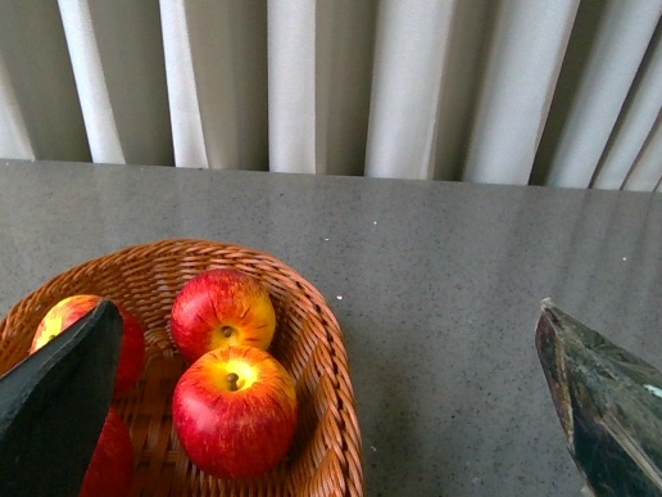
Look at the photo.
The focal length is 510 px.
**What would you say the width of the apple at (234, 397) is?**
Approx. 7 centimetres

